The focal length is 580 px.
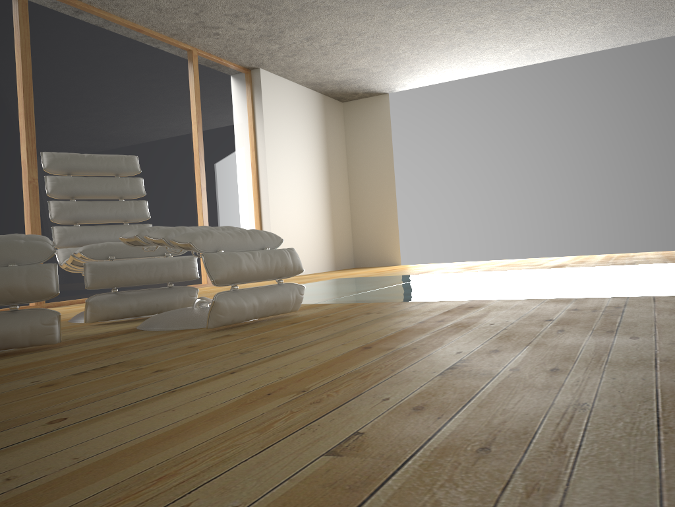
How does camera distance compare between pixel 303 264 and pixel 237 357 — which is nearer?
pixel 237 357

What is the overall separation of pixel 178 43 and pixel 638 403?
225 inches

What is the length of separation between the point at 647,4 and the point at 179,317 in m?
5.55

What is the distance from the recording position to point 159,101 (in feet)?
18.1

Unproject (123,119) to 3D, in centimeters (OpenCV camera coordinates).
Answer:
(-187, -102, 512)

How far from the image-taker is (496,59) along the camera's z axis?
708 cm

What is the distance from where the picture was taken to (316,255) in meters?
7.63

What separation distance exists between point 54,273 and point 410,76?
20.4 feet

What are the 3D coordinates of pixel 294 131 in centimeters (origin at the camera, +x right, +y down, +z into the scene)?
(-54, -131, 737)

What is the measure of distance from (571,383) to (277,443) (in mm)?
565

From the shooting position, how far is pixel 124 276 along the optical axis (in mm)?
2807

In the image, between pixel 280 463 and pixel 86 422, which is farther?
pixel 86 422

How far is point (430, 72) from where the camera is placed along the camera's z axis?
746 cm

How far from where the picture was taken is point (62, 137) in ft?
15.0

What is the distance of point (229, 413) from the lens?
104 cm

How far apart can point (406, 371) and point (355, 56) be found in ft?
19.1

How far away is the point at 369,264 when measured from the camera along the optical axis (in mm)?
8485

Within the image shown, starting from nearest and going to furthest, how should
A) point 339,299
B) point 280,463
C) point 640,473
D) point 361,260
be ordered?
1. point 640,473
2. point 280,463
3. point 339,299
4. point 361,260

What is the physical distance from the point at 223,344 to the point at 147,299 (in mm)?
1169

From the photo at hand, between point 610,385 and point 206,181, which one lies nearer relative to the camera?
point 610,385

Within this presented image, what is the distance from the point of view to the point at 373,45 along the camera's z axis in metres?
6.30

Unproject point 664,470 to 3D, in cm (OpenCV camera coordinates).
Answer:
(37, 27, 67)

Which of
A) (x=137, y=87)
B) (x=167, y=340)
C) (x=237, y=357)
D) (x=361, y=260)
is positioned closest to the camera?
(x=237, y=357)
